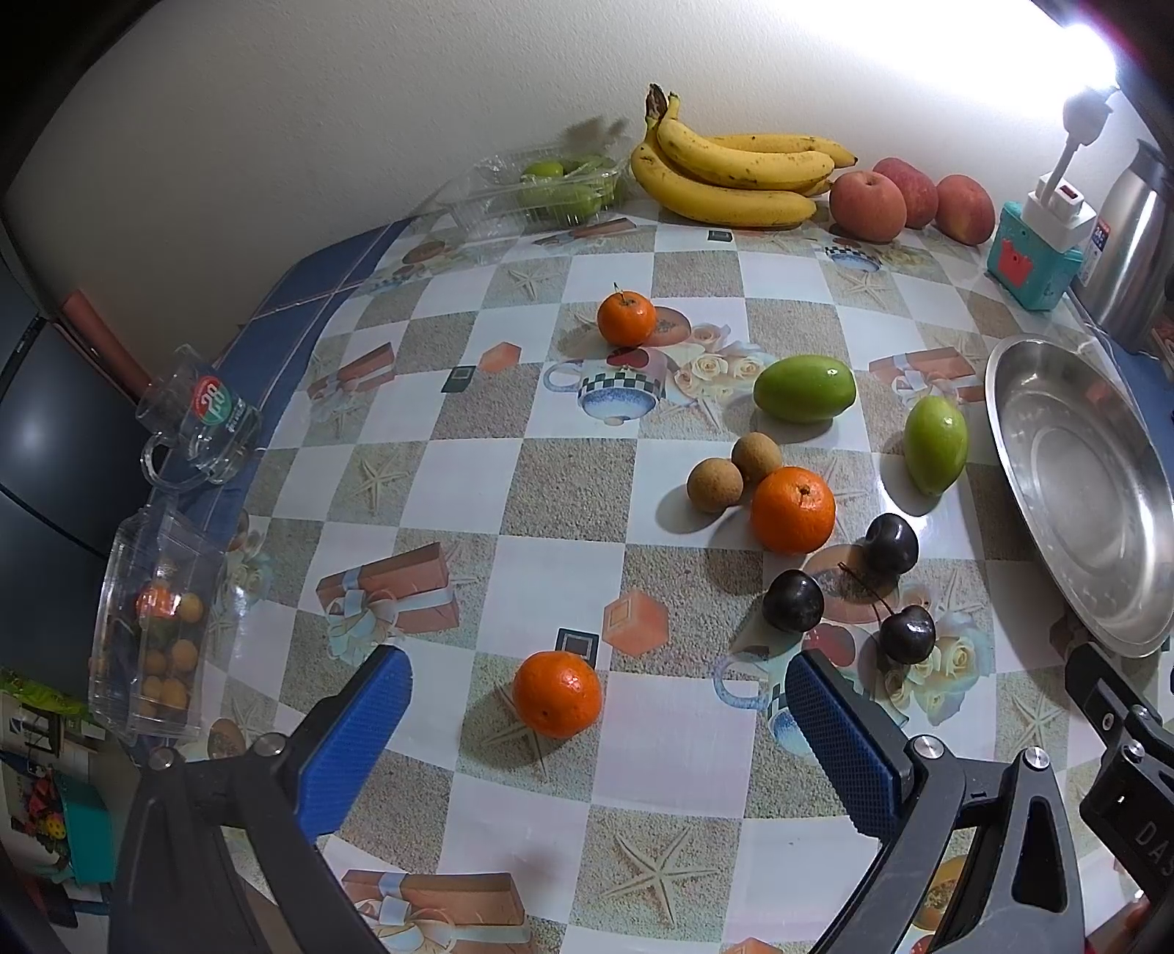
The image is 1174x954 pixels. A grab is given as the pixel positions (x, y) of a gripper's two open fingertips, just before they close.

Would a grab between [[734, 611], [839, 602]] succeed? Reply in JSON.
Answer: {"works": true}

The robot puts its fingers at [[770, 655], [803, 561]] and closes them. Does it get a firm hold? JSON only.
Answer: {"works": false, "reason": "blocked"}

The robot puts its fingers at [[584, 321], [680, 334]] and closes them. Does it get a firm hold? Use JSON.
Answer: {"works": true}

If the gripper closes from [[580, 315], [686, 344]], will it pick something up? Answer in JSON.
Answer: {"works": true}

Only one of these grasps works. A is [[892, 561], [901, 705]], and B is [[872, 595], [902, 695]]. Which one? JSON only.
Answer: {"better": "B", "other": "blocked"}

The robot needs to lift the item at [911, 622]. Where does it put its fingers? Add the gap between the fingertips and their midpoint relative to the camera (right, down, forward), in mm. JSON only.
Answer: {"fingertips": [[884, 593], [915, 687]], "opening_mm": 48, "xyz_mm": [141, 57, 168]}

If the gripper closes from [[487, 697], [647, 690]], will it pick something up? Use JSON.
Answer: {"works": true}

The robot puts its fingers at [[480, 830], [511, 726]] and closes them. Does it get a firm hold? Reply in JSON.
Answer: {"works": false, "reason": "misses"}

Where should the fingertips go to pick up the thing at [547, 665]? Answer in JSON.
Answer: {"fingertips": [[550, 760], [577, 633]]}

